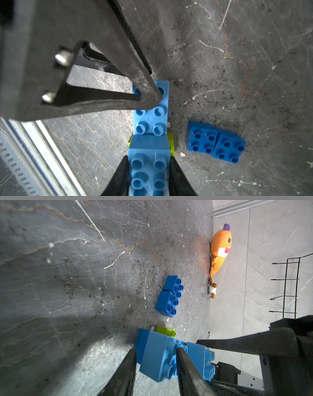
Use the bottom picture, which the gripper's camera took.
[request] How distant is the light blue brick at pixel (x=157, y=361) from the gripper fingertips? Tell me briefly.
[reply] 0.007 metres.
